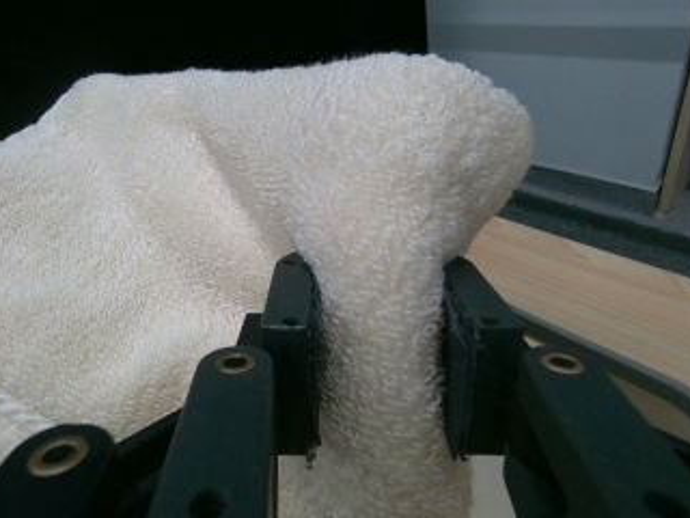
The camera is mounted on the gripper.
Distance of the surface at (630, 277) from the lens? Roughly 37.9cm from the viewpoint.
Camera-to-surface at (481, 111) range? About 9.3cm from the camera.
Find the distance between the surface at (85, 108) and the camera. It's roughly 17.5cm from the lens.
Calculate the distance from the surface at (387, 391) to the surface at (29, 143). Best guess: 16.8cm.
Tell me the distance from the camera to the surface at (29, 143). Maybe 17.3cm.
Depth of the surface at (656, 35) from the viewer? Close to 105.4cm.
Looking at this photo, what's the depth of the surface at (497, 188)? The camera is 9.6cm from the surface at (497, 188).
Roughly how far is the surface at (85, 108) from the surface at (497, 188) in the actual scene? Straight line: 15.8cm.
